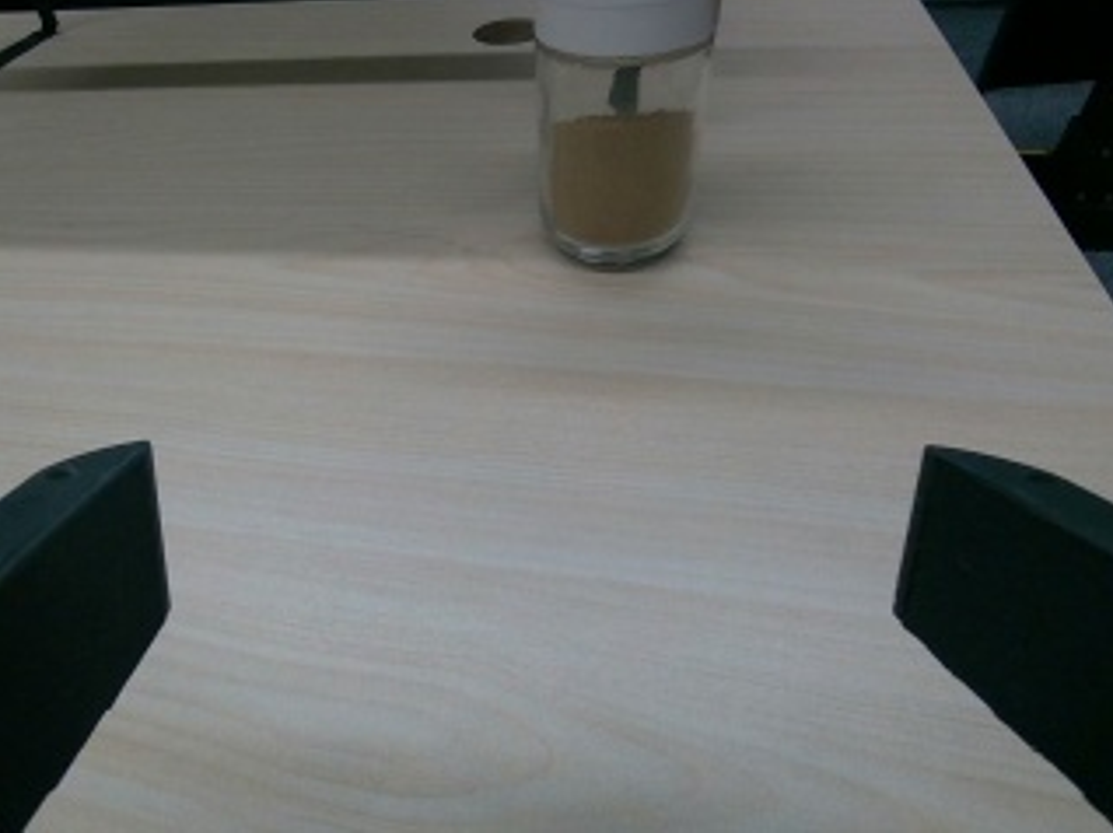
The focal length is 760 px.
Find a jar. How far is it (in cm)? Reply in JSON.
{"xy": [621, 40], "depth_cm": 22.3}
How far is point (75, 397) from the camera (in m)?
0.25
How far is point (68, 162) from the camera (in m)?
0.39
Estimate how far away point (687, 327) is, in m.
0.25
